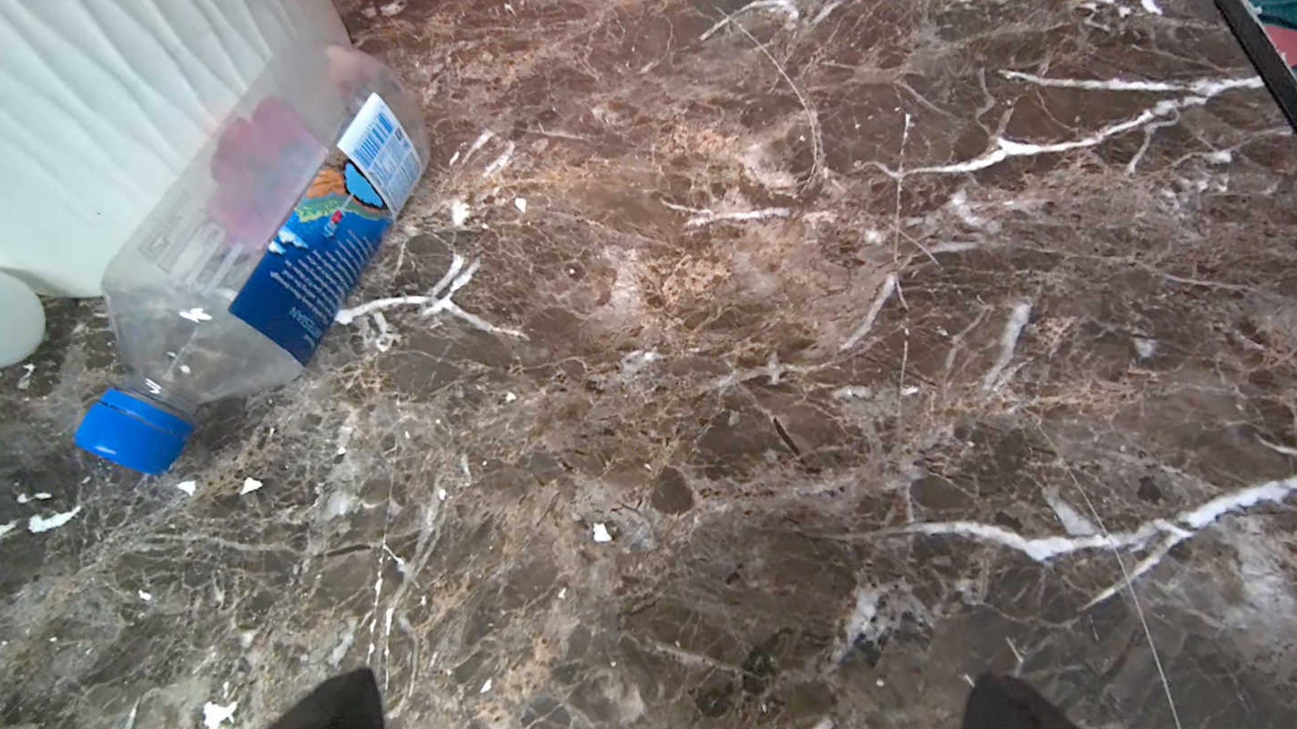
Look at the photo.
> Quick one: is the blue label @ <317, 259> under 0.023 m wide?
no
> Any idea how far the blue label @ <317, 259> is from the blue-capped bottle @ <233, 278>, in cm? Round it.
about 3 cm
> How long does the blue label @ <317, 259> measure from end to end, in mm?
about 101 mm
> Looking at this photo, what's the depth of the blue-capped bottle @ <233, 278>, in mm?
about 223 mm
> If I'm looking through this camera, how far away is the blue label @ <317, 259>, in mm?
about 249 mm
